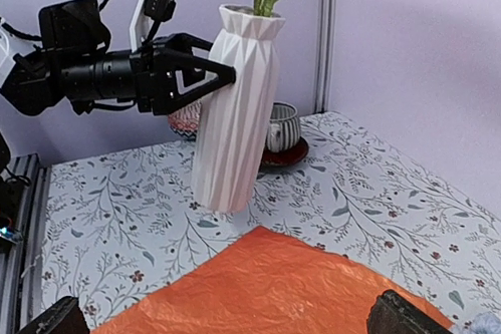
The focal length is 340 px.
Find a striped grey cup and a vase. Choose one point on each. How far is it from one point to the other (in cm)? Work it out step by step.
Striped grey cup: at (283, 136), depth ~ 62.2 cm
Vase: at (236, 113), depth ~ 35.8 cm
Difference in the image plane ~ 9.9 cm
Depth difference = 62.2 - 35.8 = 26.4 cm
Total distance = sqrt(difference in the image plane**2 + depth difference**2) = sqrt(9.9**2 + 26.4**2) = 28.2 cm
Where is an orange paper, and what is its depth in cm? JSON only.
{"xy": [272, 312], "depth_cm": 34.5}
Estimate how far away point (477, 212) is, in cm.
47.5
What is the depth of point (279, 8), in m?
0.76
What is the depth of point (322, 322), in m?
0.32
